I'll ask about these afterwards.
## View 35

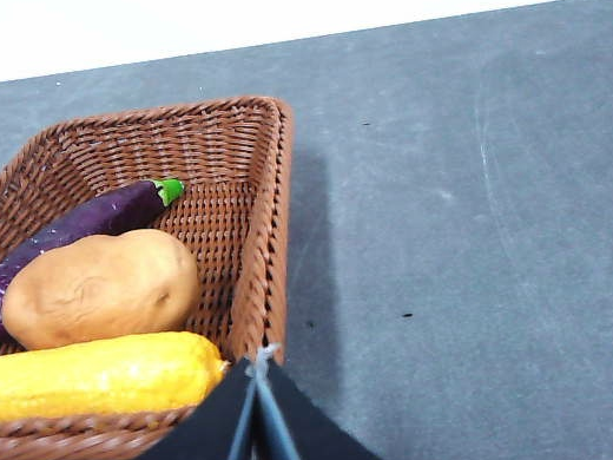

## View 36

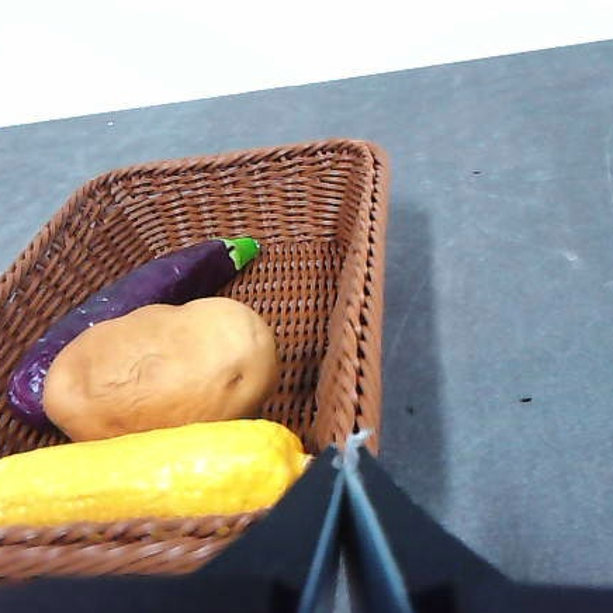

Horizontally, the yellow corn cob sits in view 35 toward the left.
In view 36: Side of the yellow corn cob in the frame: left.
